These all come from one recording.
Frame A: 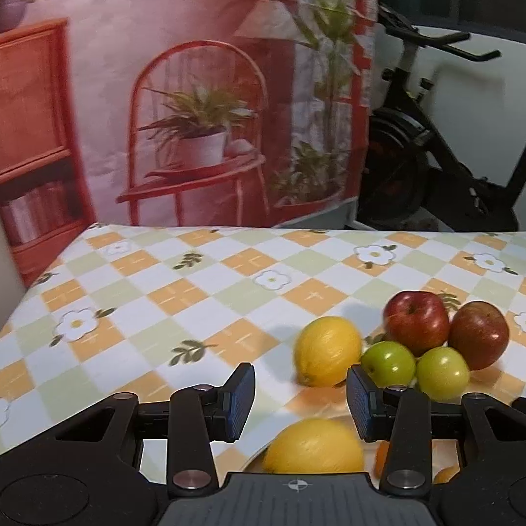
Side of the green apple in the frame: right.
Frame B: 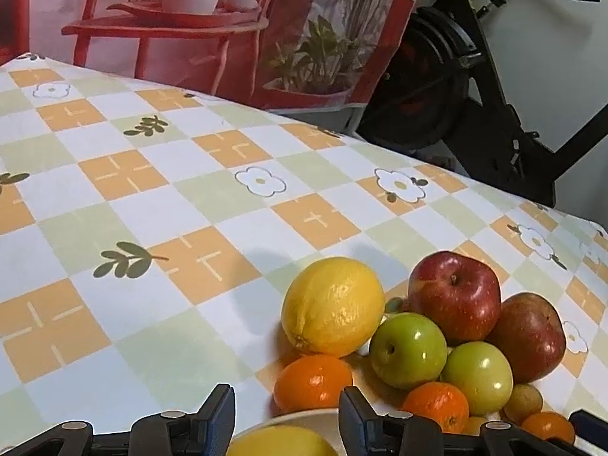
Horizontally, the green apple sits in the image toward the right.
